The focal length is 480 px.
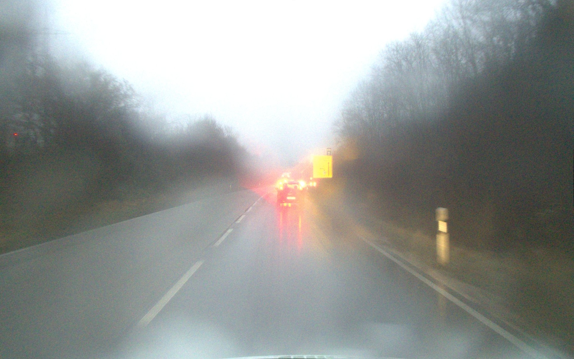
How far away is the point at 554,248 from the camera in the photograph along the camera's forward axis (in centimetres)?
1293

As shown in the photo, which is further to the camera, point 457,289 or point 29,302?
point 457,289

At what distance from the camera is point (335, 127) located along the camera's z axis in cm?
5742

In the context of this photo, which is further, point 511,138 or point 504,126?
point 504,126

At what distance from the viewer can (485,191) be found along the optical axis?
17283 mm

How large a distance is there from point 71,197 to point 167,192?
16185mm

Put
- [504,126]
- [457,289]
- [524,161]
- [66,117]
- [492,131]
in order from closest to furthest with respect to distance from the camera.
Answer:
1. [457,289]
2. [524,161]
3. [492,131]
4. [504,126]
5. [66,117]

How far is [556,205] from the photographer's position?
461 inches

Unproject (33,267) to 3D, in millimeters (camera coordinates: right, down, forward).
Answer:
(-4415, 1483, 8263)

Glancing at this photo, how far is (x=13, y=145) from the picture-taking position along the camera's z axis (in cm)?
1971

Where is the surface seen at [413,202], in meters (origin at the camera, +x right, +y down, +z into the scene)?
(7.16, 1.44, 28.38)

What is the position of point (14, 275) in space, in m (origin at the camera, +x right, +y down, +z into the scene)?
(-4.34, 1.47, 7.54)

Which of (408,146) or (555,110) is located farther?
(408,146)

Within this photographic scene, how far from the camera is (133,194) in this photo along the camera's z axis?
30587 millimetres

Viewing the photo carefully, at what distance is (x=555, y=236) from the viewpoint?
12.7 metres

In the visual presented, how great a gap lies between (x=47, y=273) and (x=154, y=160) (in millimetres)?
31305

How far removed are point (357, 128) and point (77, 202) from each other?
40.3m

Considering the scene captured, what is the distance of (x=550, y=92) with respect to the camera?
1670cm

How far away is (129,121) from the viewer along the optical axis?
3255 centimetres

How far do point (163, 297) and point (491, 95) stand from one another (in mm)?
15179

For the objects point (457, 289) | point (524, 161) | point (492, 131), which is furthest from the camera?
point (492, 131)

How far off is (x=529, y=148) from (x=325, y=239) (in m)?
42.4

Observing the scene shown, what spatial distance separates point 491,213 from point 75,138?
20.9 m
